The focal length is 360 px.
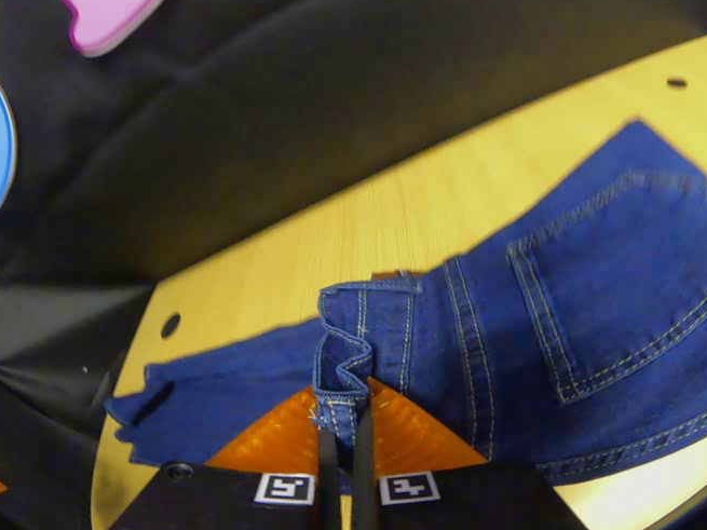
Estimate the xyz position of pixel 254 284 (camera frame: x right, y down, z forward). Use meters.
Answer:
(-0.135, 0.032, 0.460)

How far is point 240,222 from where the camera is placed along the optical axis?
46.2 centimetres

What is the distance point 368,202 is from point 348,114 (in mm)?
130

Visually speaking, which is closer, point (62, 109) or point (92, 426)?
point (62, 109)

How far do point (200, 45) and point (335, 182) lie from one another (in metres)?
0.247

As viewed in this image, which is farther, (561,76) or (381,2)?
(561,76)

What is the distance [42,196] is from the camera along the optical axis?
31.4 cm

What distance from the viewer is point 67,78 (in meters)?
0.196

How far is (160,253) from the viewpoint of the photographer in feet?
1.637

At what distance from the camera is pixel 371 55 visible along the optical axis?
260mm

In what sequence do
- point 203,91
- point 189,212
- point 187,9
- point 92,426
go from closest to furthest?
point 187,9 < point 203,91 < point 189,212 < point 92,426

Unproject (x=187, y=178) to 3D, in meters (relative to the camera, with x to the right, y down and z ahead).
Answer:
(-0.194, -0.111, 0.359)

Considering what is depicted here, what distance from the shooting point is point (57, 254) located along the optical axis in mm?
431

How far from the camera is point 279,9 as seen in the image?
0.667 feet

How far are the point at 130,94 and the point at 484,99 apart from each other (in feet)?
1.216

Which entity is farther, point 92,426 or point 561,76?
point 92,426

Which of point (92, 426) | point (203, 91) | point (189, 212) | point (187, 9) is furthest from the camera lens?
point (92, 426)

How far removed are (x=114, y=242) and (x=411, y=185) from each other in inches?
17.56

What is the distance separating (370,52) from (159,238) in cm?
40.7

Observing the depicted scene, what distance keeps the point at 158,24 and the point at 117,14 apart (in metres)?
0.042

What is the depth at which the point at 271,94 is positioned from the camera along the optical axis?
282 millimetres

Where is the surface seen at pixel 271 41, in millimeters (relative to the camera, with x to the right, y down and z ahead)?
(-68, -214, 231)

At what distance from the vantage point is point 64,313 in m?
0.583
